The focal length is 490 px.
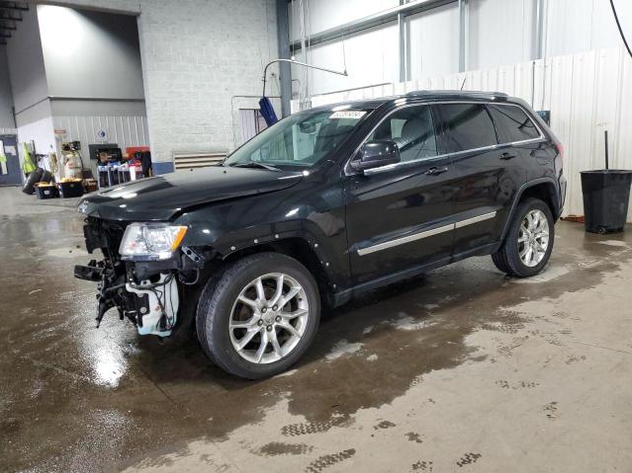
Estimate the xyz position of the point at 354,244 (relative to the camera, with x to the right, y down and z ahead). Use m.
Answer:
(0.24, 0.05, 3.03)

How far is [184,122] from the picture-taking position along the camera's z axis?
1148cm

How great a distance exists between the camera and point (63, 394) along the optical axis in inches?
109

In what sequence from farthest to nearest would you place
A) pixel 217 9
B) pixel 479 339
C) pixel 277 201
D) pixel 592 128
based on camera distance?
pixel 217 9 > pixel 592 128 > pixel 479 339 > pixel 277 201

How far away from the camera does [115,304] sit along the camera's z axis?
2885mm

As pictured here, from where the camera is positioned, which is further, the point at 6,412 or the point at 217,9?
the point at 217,9

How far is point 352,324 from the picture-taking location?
11.7ft

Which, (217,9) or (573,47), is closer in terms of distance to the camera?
(573,47)

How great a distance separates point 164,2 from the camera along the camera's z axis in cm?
1106

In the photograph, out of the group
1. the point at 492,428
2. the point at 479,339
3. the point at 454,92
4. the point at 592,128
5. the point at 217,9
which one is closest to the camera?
the point at 492,428

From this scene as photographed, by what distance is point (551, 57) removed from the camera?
708cm

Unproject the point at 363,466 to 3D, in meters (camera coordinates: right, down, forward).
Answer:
(0.20, 0.95, 2.04)

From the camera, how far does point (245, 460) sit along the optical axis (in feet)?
6.95

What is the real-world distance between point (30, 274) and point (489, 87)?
6.93 metres

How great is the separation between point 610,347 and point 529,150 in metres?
1.77

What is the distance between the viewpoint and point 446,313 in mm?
3690

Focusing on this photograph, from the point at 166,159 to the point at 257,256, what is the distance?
9.28 meters

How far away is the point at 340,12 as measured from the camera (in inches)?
437

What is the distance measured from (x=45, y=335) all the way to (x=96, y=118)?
14193 millimetres

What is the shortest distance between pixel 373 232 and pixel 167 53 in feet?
32.0

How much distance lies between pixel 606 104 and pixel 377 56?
5113mm

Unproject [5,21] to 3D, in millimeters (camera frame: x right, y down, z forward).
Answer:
(-11978, -8316, 19075)
